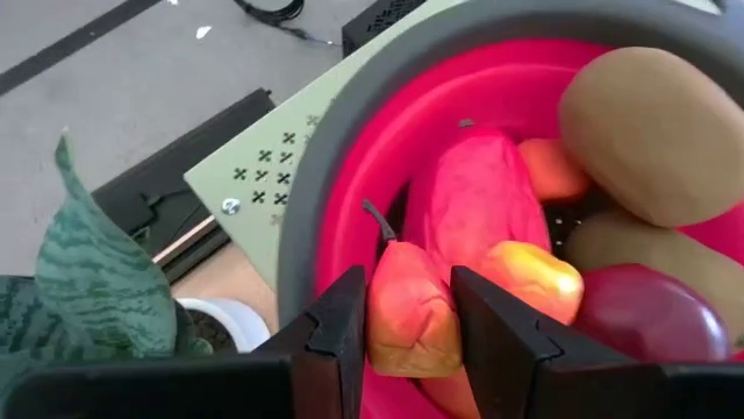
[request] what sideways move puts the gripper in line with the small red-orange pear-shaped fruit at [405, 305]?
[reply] About 0.3 cm left.
